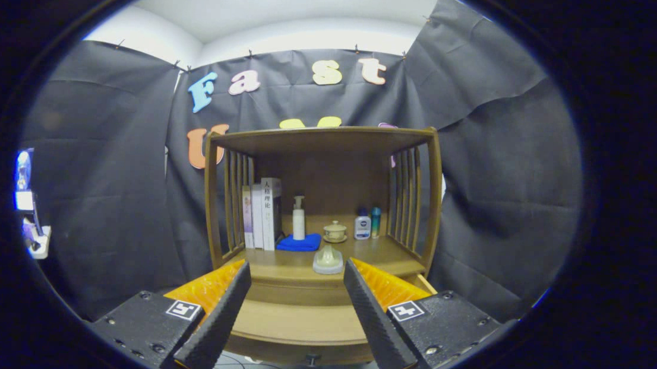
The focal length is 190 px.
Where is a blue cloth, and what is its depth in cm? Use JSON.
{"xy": [292, 245], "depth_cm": 60.2}
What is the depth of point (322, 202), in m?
0.733
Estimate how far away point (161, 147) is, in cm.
95.8
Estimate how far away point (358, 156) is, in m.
0.715
